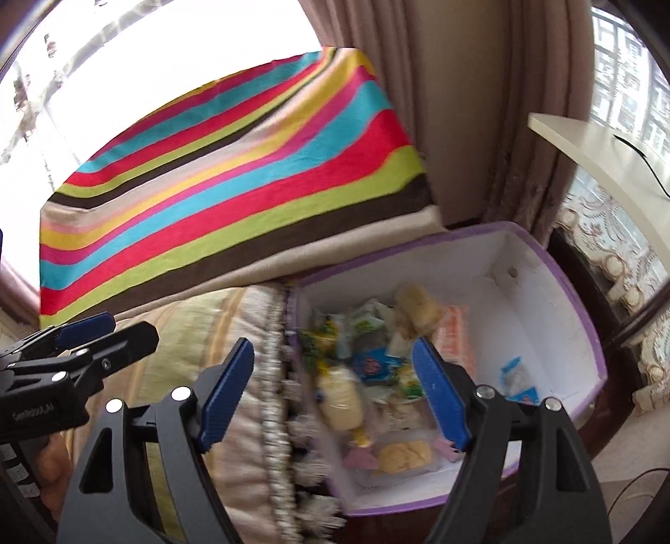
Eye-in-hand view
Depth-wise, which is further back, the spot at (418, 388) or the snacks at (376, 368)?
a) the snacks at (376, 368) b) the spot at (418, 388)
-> a)
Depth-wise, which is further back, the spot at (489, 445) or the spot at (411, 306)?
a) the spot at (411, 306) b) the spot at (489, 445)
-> a)
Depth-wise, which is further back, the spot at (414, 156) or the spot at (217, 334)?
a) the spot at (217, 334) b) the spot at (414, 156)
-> b)
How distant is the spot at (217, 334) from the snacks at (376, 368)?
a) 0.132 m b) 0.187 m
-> b)
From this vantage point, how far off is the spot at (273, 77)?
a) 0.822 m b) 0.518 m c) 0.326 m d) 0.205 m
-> b)
